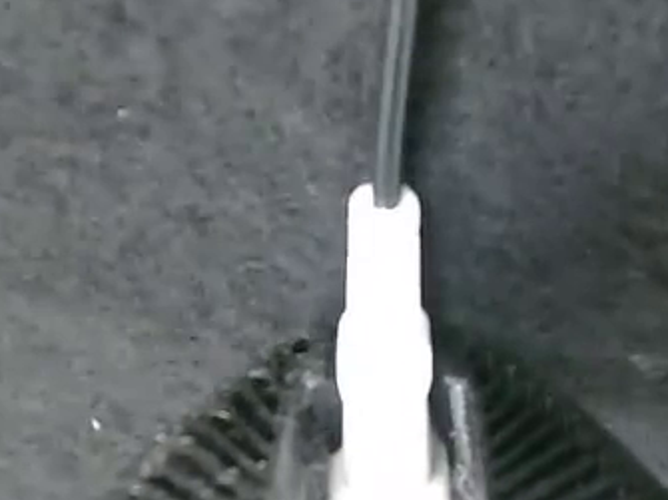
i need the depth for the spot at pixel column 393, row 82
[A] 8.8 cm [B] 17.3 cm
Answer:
A
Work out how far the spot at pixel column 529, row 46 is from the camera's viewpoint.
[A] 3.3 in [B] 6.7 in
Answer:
A
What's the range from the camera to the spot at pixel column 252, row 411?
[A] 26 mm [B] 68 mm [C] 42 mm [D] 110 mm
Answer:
D
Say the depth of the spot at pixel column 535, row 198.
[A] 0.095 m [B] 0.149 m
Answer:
A
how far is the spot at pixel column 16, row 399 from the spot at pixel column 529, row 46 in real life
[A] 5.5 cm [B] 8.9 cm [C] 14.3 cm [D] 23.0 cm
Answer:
B
